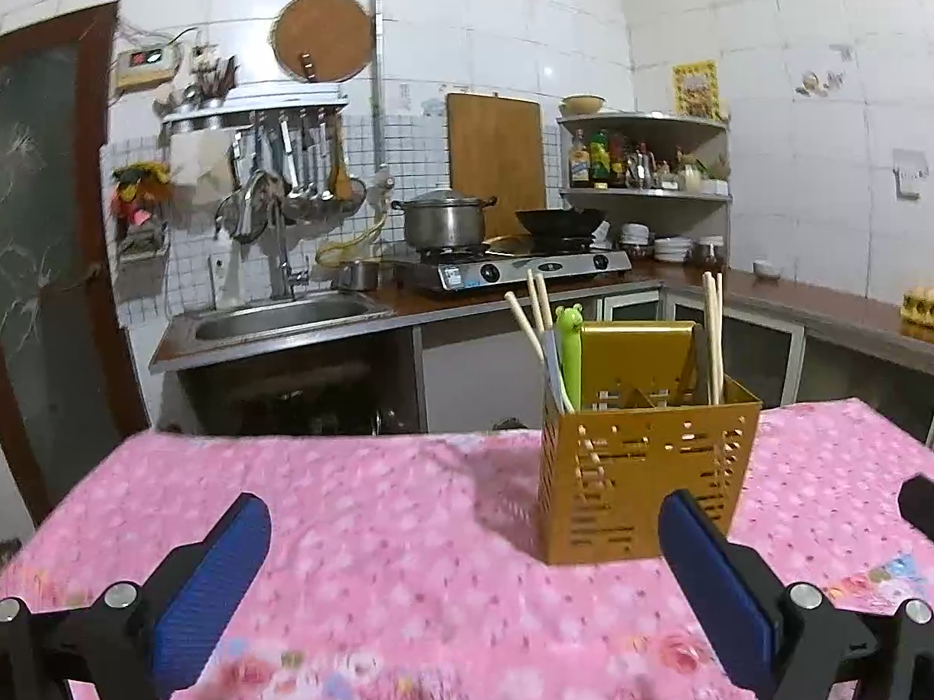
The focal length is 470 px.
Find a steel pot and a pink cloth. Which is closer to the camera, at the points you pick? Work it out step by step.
Steel pot: at (445, 219), depth ≈ 131.1 cm
Pink cloth: at (386, 551), depth ≈ 34.7 cm
Compare the depths: 34.7 < 131.1
Answer: pink cloth
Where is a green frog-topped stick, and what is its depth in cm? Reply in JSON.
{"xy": [569, 356], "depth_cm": 34.3}
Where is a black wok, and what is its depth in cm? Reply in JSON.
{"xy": [558, 223], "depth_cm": 148.3}
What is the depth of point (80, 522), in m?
0.333
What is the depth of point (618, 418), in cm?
28.8
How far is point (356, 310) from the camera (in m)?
1.202
